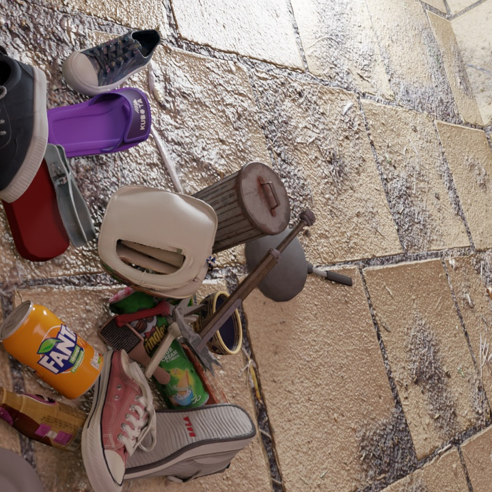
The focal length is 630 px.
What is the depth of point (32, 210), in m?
0.924
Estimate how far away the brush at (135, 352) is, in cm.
97.6
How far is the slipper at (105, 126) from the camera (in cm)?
106.5
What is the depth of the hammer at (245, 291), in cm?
101.9
